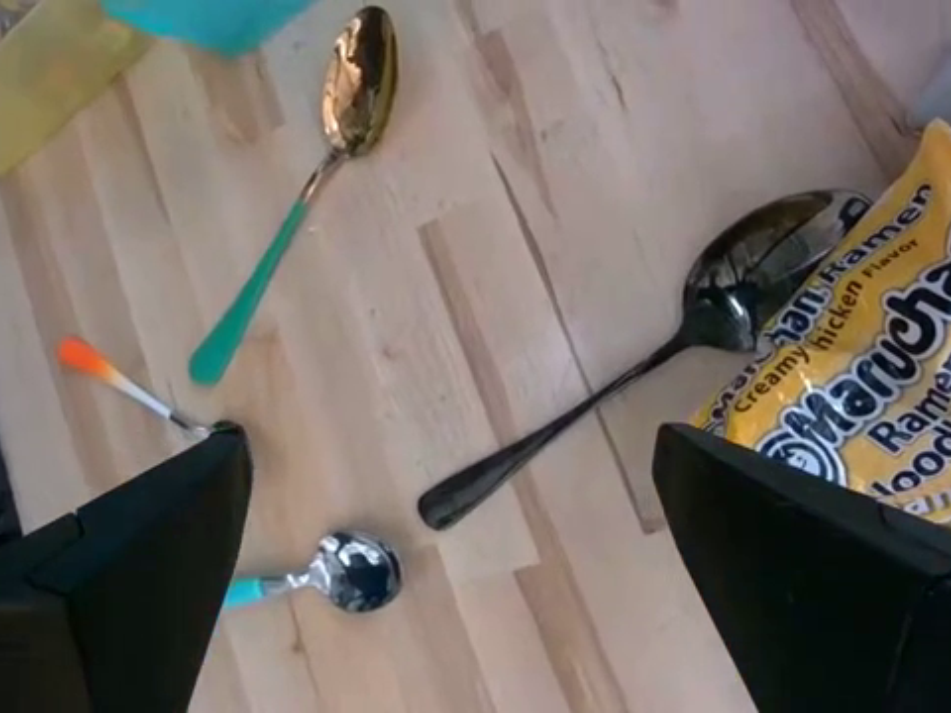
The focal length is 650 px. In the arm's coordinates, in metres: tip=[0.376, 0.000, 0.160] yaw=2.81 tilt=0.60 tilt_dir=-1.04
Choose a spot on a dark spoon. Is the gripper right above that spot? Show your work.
Dark spoon: at (648, 367)
Spot straight below the gripper: (625, 406)
Offset right in the image ≈ 0.009 m
Offset up in the image ≈ 0.016 m
Image right, in the arm's axes = (cos(yaw), sin(yaw)) = (cos(2.81), sin(2.81)) = (-0.946, 0.326)
Image up, in the arm's axes = (-sin(yaw), cos(yaw)) = (-0.326, -0.946)
Move = offset right × image right + offset up × image up = 0.009 × (-0.946, 0.326) + 0.016 × (-0.326, -0.946) = (-0.014, -0.012) m
New position = tip + move = (0.376, 0.000) + (-0.014, -0.012) = (0.362, -0.012) m
Length of the move = √((-0.014)² + (-0.012)²) = 0.018 m
Lined up (within 0.02 m)? 0.018 < 0.02, so yes
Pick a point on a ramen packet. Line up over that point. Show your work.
Ramen packet: at (886, 357)
Spot straight below the gripper: (625, 406)
Offset right in the image ≈ 0.077 m
Offset up in the image ≈ 0.019 m
Image right, in the arm's axes = (cos(yaw), sin(yaw)) = (cos(2.81), sin(2.81)) = (-0.946, 0.326)
Image up, in the arm's axes = (-sin(yaw), cos(yaw)) = (-0.326, -0.946)
Move = offset right × image right + offset up × image up = 0.077 × (-0.946, 0.326) + 0.019 × (-0.326, -0.946) = (-0.079, 0.007) m
New position = tip + move = (0.376, 0.000) + (-0.079, 0.007) = (0.297, 0.007) m
Length of the move = √((-0.079)² + 0.007²) = 0.079 m
Lined up before moving (within 0.02 m)? 0.079 ≥ 0.02, so no
